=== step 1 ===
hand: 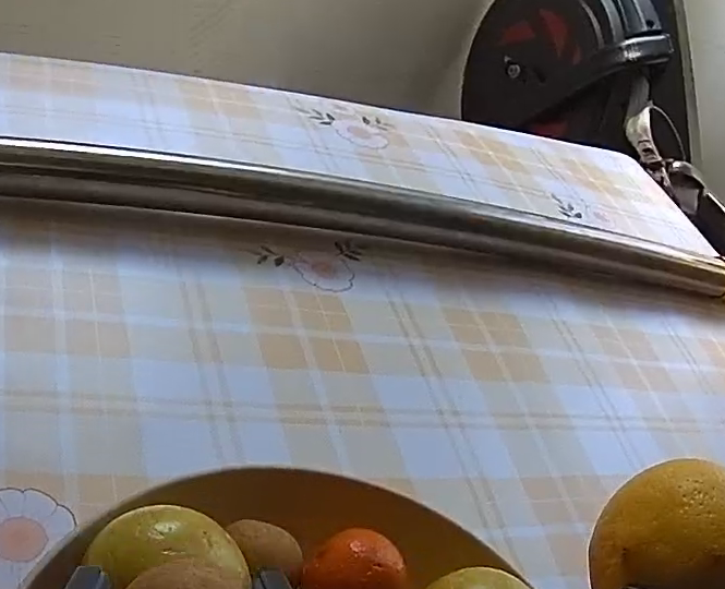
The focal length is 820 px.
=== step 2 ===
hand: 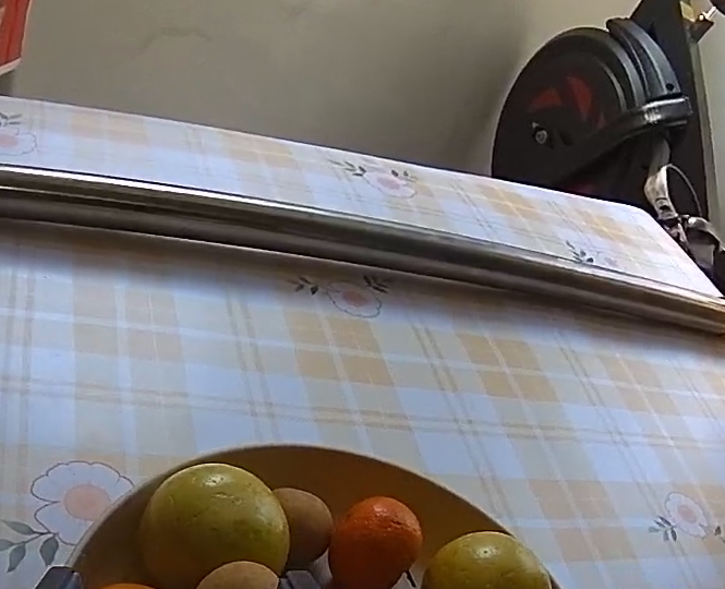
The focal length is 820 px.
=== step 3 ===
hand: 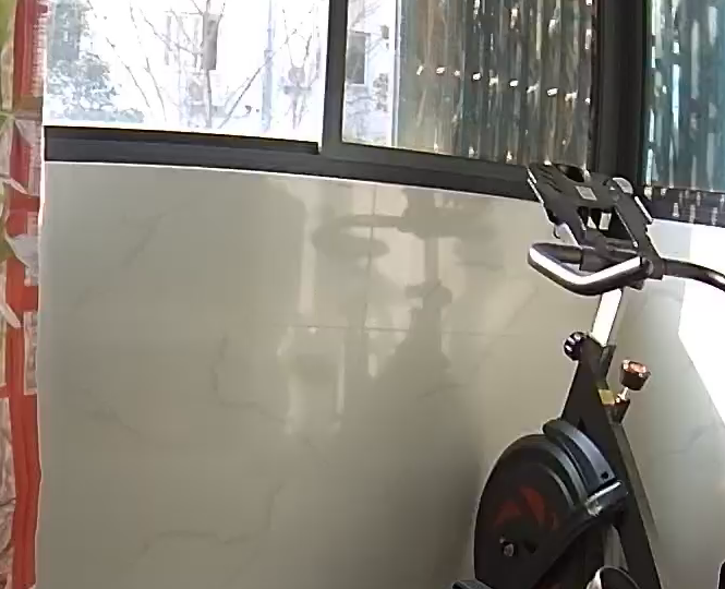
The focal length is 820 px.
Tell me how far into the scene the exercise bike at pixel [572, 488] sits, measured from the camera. approximately 1.435m
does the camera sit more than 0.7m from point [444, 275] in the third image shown yes
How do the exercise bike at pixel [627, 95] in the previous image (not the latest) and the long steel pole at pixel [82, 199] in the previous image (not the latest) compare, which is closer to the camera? the long steel pole
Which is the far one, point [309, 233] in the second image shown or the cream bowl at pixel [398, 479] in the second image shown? point [309, 233] in the second image shown
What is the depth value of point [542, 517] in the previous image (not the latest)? approximately 0.363m
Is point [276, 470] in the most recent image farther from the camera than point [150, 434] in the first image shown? yes
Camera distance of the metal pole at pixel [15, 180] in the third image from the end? approximately 0.334m
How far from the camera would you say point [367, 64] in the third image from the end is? approximately 1.660m
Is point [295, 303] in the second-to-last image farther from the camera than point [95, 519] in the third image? no
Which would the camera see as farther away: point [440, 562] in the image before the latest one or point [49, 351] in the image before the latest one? point [49, 351] in the image before the latest one
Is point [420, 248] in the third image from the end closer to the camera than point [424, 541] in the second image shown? no
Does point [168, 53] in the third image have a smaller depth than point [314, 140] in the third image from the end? no
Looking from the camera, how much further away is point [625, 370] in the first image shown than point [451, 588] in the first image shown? approximately 0.212m
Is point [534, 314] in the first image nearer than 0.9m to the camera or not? yes
